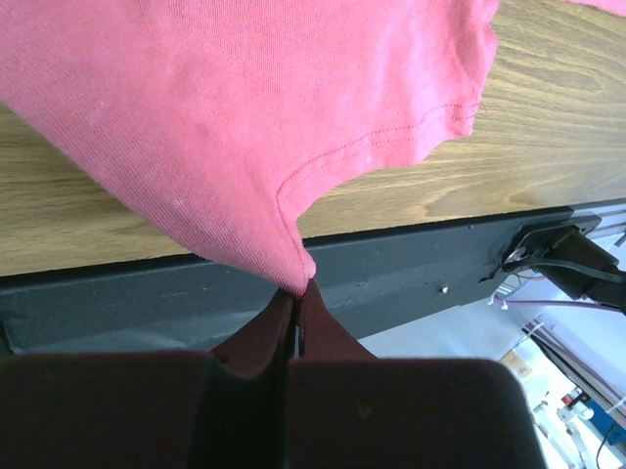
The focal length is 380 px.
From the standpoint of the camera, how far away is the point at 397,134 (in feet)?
0.613

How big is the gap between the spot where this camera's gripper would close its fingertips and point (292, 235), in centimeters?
2.1

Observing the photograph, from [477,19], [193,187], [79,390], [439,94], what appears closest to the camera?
[79,390]

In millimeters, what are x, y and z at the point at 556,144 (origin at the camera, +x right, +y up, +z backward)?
(189, 75, -297)

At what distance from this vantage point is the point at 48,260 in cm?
14.4

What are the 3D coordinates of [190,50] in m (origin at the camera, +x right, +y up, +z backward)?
(-0.039, 0.058, -0.117)

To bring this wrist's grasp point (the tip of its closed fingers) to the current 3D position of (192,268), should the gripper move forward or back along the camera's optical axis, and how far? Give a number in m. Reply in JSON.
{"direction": "forward", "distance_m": 0.038}

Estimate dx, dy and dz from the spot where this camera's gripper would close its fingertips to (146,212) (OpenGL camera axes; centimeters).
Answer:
(-4.9, 2.7, 2.4)

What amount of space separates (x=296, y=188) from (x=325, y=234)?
0.168ft

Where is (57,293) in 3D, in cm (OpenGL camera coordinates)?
(-10.8, -2.3, -15.8)

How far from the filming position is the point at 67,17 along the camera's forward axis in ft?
0.314

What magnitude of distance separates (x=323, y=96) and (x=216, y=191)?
63 mm

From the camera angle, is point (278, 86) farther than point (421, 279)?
No

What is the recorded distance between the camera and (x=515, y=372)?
884mm

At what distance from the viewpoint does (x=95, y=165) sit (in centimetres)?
11.5

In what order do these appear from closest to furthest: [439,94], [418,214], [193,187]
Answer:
[193,187], [439,94], [418,214]

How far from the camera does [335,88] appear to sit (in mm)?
158

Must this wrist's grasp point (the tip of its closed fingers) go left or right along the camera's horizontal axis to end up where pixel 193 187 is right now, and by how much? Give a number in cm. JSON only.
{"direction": "left", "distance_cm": 3.3}

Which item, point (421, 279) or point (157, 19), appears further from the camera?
point (421, 279)

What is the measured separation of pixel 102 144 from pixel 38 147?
24 mm

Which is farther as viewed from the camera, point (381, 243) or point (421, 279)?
point (421, 279)

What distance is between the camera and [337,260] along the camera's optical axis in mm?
250

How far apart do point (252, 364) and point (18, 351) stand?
15.4cm

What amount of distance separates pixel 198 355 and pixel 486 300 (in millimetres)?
509

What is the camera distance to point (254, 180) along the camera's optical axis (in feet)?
0.485

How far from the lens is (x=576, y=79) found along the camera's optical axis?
0.250 meters

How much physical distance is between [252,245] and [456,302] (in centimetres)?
34.7
